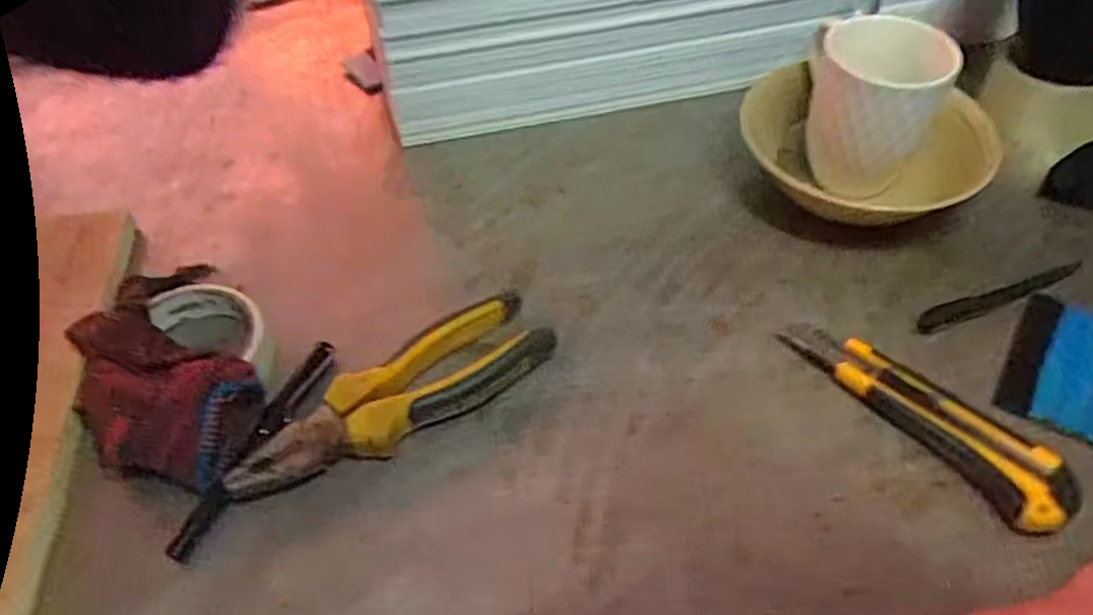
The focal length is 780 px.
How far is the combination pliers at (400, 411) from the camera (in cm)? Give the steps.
Opposite edges: (236, 500), (542, 327)
Real size parallel to the image plane ≈ 19.6 cm
Apparent size = sqrt((542 - 236)^2 + (500 - 327)^2) = 352 px
Distance = focal length * real size / apparent size = 780 * 19.6 / 352 = 43.4 cm
